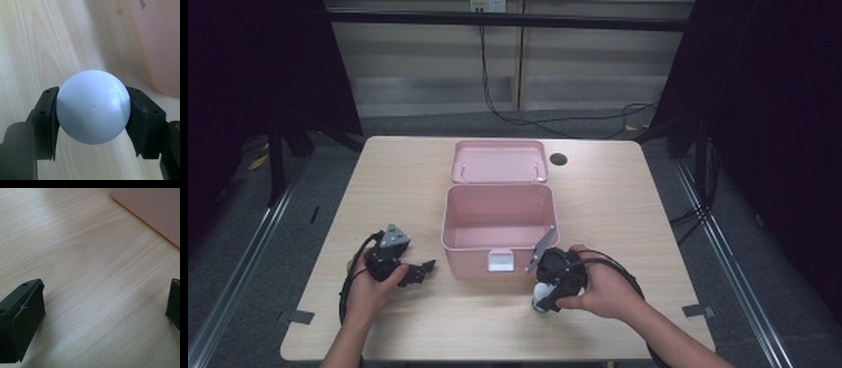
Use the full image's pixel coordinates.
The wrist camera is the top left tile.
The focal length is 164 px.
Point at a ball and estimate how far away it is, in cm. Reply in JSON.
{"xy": [92, 107], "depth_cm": 8.3}
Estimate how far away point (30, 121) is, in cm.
7.4
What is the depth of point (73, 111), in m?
0.085
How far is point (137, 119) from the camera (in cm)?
8.1
